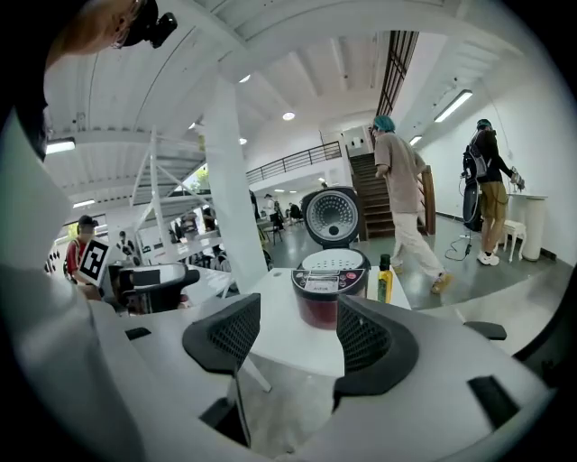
Q: Out of the spot at (336, 105) and the spot at (247, 268), which is closer in?
A: the spot at (247, 268)
Q: The spot at (236, 206) — depth? No need to be exact. Write numbers in words.
A: one hundred four centimetres
Q: Please compare the spot at (248, 263) and the spot at (322, 233) and say which is nearer to the camera.
A: the spot at (322, 233)
Q: What's the distance from my viewpoint to the spot at (358, 245)? No need to be exact. Write numbers in words.
A: two hundred forty-four centimetres
Q: In this photo, does the spot at (309, 133) lie less than 1000 centimetres from the point the shot was taken from? Return a boolean.
A: true
Q: Compute the norm of the vector from the spot at (247, 268) to the spot at (309, 133). No need to be exact. Write numbers in words.
A: six hundred forty-one centimetres
Q: If you measured straight from the spot at (322, 233) to the spot at (336, 105) with a ruler, what would you get? No need to be exact. Write numbers in words.
A: six hundred sixty-four centimetres
